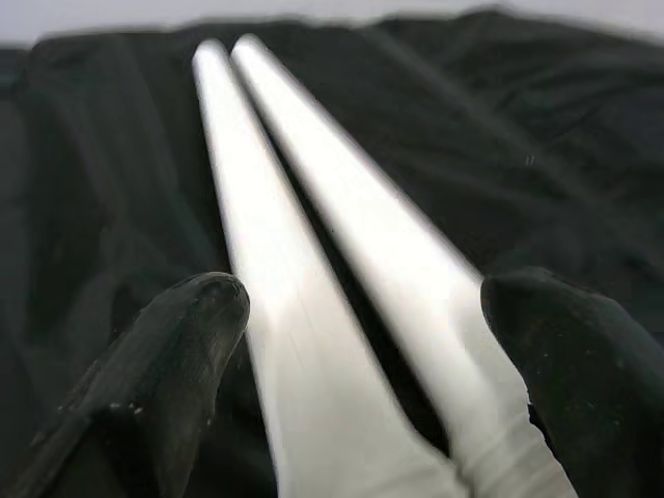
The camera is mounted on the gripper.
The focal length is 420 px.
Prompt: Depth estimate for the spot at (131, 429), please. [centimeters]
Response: 5.6 cm

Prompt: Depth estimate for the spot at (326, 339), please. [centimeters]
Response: 11.8 cm

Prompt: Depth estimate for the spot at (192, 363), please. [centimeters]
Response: 6.9 cm

